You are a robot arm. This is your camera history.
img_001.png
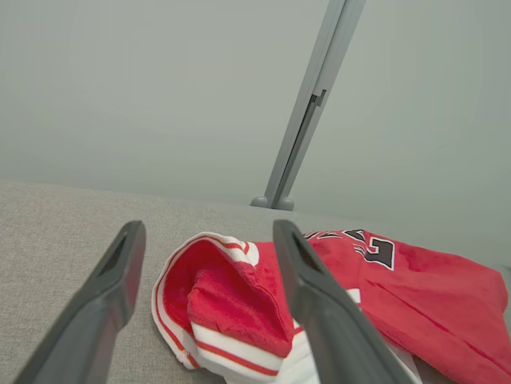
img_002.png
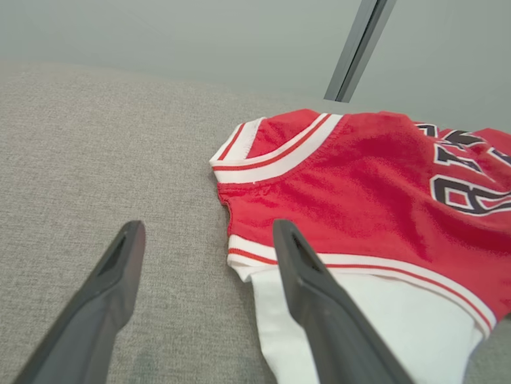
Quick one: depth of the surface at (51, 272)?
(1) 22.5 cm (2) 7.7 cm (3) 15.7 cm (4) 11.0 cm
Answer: 3
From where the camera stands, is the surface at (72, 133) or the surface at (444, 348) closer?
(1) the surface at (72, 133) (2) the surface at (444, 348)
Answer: 2
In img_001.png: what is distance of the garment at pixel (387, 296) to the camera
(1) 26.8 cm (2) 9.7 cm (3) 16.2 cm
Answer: 1
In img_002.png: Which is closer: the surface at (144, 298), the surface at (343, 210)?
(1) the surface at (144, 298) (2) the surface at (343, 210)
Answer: 1
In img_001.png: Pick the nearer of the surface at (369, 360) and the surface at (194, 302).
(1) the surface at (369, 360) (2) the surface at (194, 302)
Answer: 1
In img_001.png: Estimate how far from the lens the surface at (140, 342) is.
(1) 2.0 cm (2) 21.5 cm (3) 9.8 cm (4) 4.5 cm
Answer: 2
